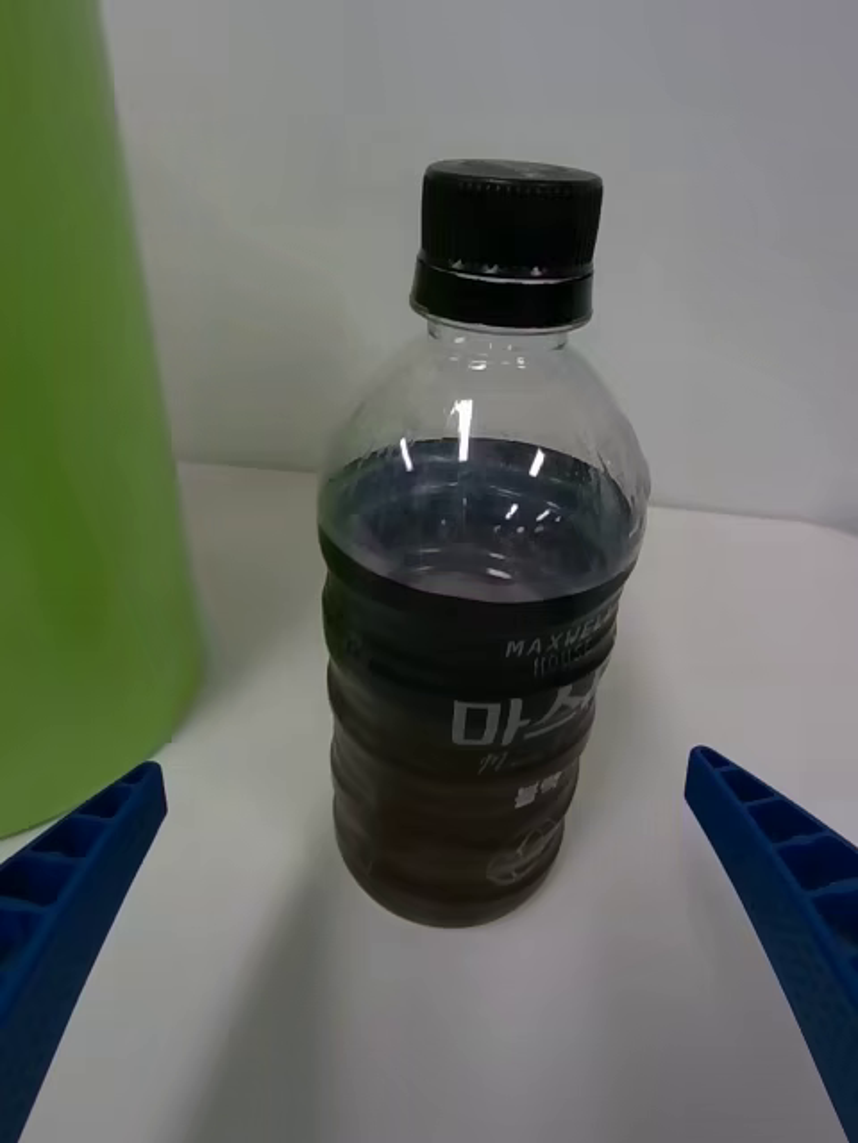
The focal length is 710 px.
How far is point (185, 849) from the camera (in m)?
0.211
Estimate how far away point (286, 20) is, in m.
0.294
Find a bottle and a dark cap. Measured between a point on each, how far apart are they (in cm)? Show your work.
Bottle: at (479, 627), depth ≈ 13.1 cm
Dark cap: at (510, 243), depth ≈ 11.1 cm
Gap across the image ≈ 6.3 cm
Depth gap = 13.1 − 11.1 = 2.0 cm
Straight-line distance = √(gap across the image² + depth gap²) = √(6.3² + 2.0²) = 6.6 cm
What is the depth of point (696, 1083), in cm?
16.6
